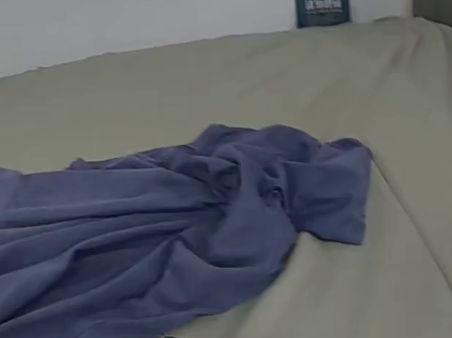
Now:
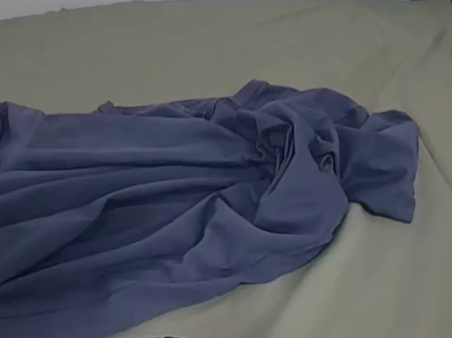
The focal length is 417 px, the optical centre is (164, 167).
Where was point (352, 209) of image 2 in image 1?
[302, 238]
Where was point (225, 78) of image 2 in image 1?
[187, 124]
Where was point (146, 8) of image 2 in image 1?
[117, 60]
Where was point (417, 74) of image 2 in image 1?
[372, 98]
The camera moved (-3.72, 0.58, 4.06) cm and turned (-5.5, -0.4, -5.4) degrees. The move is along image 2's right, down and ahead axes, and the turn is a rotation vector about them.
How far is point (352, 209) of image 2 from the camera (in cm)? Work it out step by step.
In image 1: (302, 238)
Lens distortion: too large to triangulate
Estimated depth: about 35.0 cm
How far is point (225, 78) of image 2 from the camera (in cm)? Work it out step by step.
In image 1: (187, 124)
Lens distortion: small
Corrected for the turn = (187, 124) rotated by (5.5, 0.4, 5.4) degrees = (196, 86)
Disparity in x = 196 - 225 = -29 px
Pixels from centre = 196 - 164 = 32 px
Depth = (focal length * move right - pixels from centre * move ahead) / disparity = (417 * (-3.72) - 32 * 4.06) / (-29) = (-1551.24 - 129.92) / (-29) = -1681.16 / (-29) = 58.0 cm
